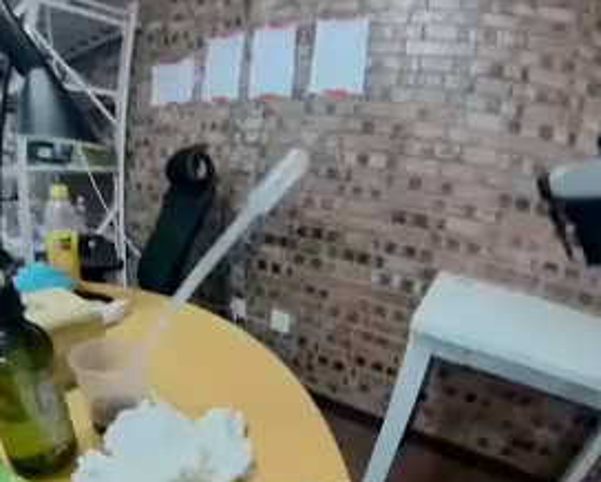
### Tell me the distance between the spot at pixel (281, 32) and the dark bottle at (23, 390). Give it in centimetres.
It comes to 157.5 centimeters.

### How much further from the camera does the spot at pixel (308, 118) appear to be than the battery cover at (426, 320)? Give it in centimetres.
No battery cover in view, so I can't say.

